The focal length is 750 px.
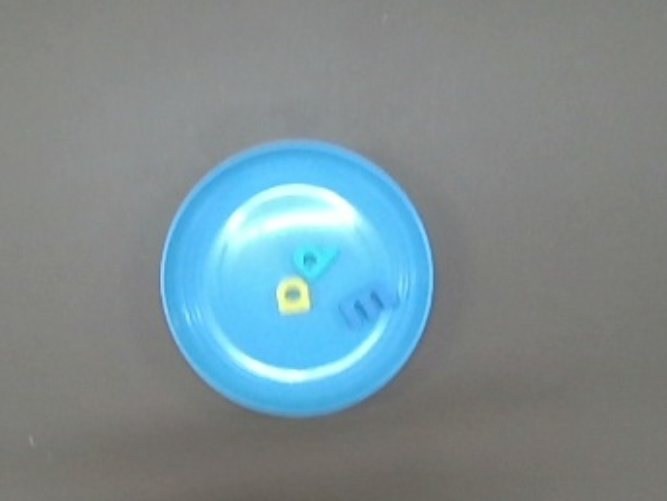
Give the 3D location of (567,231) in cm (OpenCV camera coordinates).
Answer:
(17.4, -1.3, 58.2)

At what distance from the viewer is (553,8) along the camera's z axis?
1.911 ft

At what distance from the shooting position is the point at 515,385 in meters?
0.578

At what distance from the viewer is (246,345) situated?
55.5cm

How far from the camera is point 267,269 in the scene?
55.9cm

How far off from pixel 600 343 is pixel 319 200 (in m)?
0.239

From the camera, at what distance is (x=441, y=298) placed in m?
0.575

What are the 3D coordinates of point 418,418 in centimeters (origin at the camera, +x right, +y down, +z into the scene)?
(6.4, 13.0, 57.3)

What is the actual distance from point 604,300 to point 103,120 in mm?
400

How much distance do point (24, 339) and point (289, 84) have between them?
27.8cm

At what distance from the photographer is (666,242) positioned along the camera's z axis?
58.7cm

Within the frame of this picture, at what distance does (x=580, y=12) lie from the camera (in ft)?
1.916

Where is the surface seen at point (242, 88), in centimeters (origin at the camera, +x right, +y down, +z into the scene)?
(-6.9, -11.9, 56.6)

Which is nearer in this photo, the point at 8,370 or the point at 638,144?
the point at 8,370

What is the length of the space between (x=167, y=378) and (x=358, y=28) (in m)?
0.298

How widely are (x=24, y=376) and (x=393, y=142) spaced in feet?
1.090

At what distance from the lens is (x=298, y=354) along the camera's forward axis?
0.559m

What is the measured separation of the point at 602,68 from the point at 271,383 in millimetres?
337

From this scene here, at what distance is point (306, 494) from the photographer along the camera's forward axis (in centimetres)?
56.6

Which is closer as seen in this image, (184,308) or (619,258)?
(184,308)
